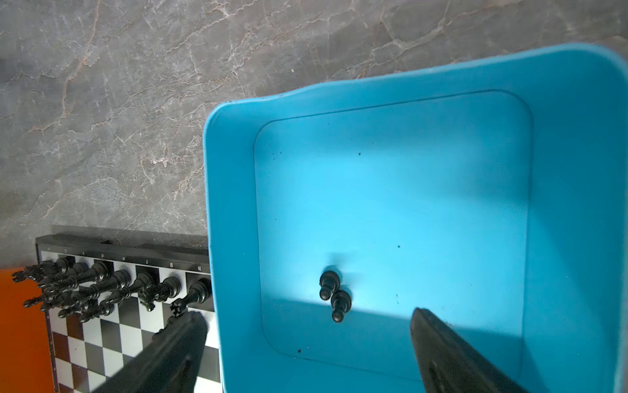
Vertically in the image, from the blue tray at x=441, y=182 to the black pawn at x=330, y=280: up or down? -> down
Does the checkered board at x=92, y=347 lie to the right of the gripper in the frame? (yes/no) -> No
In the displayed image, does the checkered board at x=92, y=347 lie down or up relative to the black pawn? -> down
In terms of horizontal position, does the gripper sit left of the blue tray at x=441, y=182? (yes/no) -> Yes
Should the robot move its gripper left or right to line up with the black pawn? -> right
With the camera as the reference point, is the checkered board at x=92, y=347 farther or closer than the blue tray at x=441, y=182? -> farther
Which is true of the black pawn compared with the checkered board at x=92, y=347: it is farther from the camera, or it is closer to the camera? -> closer
